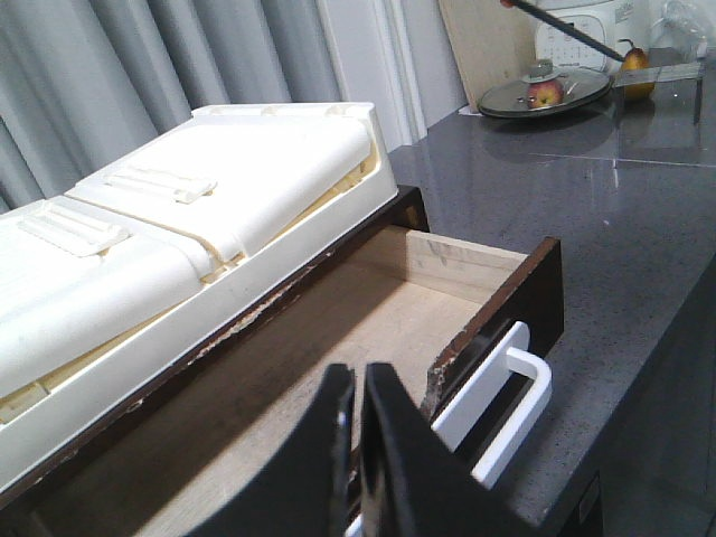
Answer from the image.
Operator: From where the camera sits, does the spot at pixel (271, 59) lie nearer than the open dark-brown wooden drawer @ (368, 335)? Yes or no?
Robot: no
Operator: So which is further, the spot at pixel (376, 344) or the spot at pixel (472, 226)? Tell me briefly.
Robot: The spot at pixel (472, 226) is deeper.
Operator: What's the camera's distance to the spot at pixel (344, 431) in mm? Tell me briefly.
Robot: It's roughly 85 mm from the lens.
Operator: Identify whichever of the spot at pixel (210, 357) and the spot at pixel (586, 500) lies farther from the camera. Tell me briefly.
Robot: The spot at pixel (586, 500) is deeper.
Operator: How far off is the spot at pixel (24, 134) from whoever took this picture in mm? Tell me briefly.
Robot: Roughly 614 mm.
